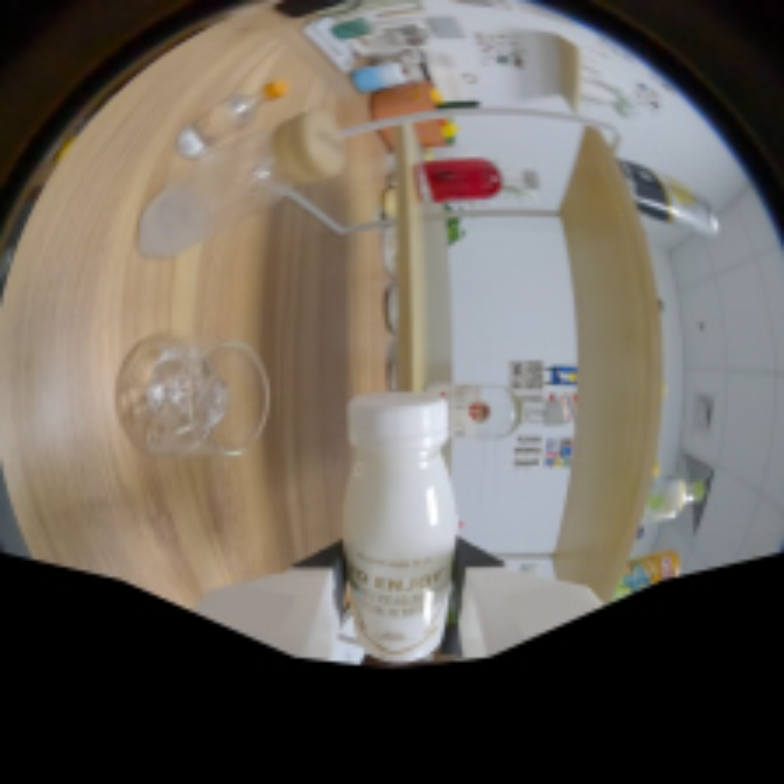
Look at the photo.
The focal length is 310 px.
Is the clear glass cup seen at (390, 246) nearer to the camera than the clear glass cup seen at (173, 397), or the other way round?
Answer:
the clear glass cup seen at (173, 397)
